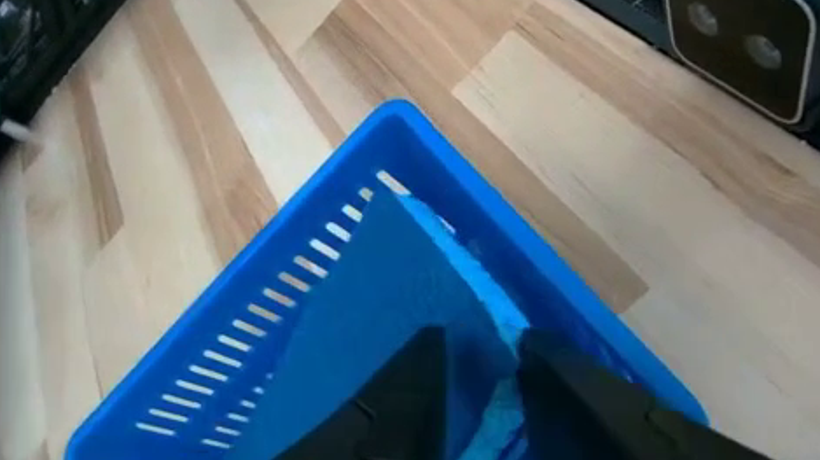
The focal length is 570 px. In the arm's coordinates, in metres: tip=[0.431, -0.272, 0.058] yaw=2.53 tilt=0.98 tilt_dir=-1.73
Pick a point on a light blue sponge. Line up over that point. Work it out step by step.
Light blue sponge: pixel (476, 292)
Spot straight below the gripper: (487, 354)
Error right in the picture ≈ 0.001 m
Error up in the picture ≈ 0.011 m
Picture right, in the arm's axes = (cos(yaw), sin(yaw)) = (cos(2.53), sin(2.53)) = (-0.819, 0.574)
Picture up, in the arm's axes = (-sin(yaw), cos(yaw)) = (-0.574, -0.819)
Move = error right × picture right + error up × picture up = 0.001 × (-0.819, 0.574) + 0.011 × (-0.574, -0.819) = (-0.007, -0.008) m
Target = tip + move = (0.431, -0.272) + (-0.007, -0.008) = (0.424, -0.280) m
Distance to move = √((-0.007)² + (-0.008)²) = 0.011 m
Lined up before the move (within 0.02 m)? 0.011 < 0.02, so yes
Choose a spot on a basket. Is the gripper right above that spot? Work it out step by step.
Basket: pixel (277, 338)
Spot straight below the gripper: (487, 354)
Error right in the picture ≈ -0.086 m
Error up in the picture ≈ 0.027 m
Picture right, in the arm's axes = (cos(yaw), sin(yaw)) = (cos(2.53), sin(2.53)) = (-0.819, 0.574)
Picture up, in the arm's axes = (-sin(yaw), cos(yaw)) = (-0.574, -0.819)
Move = error right × picture right + error up × picture up = -0.086 × (-0.819, 0.574) + 0.027 × (-0.574, -0.819) = (0.055, -0.071) m
Target = tip + move = (0.431, -0.272) + (0.055, -0.071) = (0.486, -0.343) m
Distance to move = √(0.055² + (-0.071)²) = 0.090 m
Lined up (within 0.02 m)? 0.090 ≥ 0.02, so no
